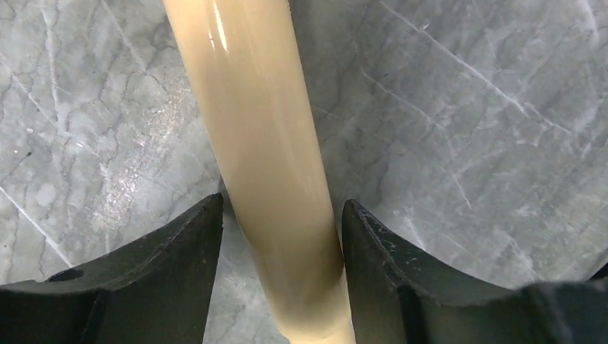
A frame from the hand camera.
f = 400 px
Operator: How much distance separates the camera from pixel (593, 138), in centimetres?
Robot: 15.3 cm
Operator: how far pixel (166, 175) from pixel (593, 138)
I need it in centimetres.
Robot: 16.5 cm
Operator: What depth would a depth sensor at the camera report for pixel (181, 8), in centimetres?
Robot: 10.3 cm
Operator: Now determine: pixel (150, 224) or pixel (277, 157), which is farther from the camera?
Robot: Pixel (150, 224)
